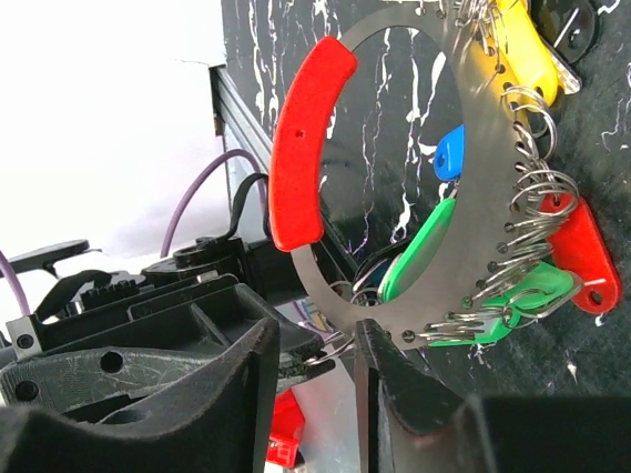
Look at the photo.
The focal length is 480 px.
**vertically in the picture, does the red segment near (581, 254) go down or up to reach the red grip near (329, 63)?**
up

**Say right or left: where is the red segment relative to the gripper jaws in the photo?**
right

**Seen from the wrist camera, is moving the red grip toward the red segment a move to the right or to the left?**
right

